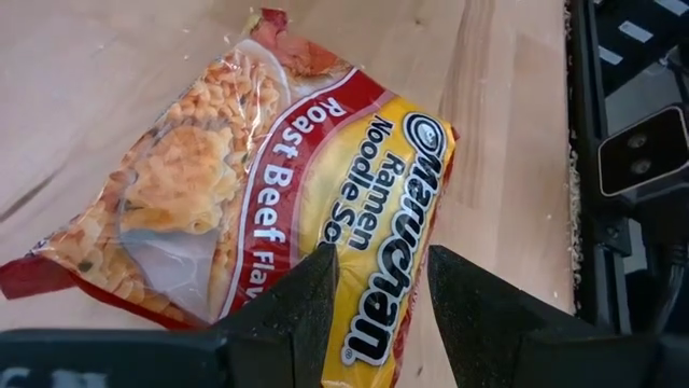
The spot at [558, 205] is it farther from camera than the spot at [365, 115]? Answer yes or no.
Yes.
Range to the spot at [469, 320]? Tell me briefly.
The estimated depth of the spot at [469, 320] from the camera is 7.6 centimetres.
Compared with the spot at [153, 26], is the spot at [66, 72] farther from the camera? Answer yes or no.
No.
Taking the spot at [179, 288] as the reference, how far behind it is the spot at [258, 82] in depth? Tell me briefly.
Relative to the spot at [179, 288], the spot at [258, 82] is further back by 2.6 centimetres.
